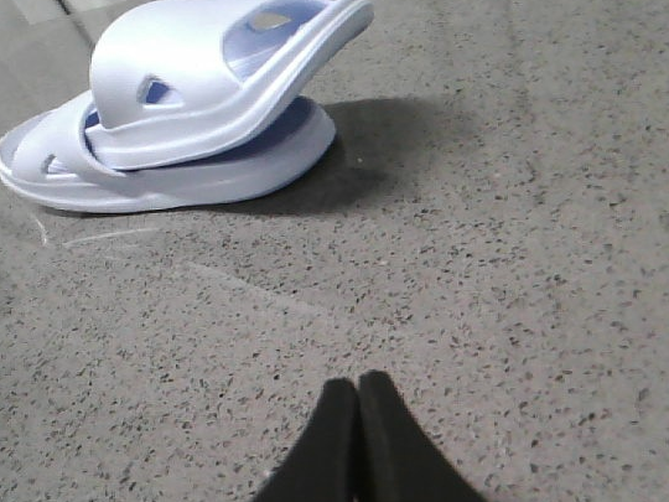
### Which has the lower depth value, the spot at column 548, row 265 or the stacked slippers at column 206, row 57?
spot at column 548, row 265

### For the log: distance between the stacked slippers at column 206, row 57 and the spot at column 548, row 265, in millimeters?
159

### Find the real distance, not the image one, between the spot at column 162, row 13 and the spot at column 42, row 317. Answer in millimeters.
164

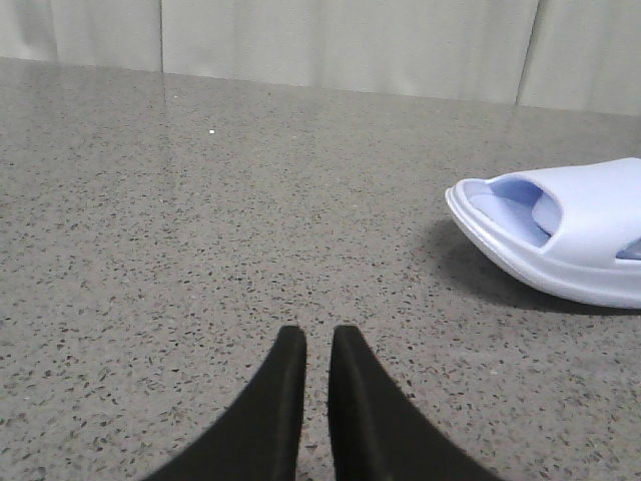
### Which has the lower depth value, the spot at column 191, row 153 or the slipper at column 581, row 230?
slipper at column 581, row 230

### For the log: distance between the spot at column 620, row 412 and the spot at column 175, row 431, in millimeters?
173

### Find the real distance, not the image one, between the spot at column 529, row 179 and the slipper at column 581, row 230. Answer in millimeters.
49

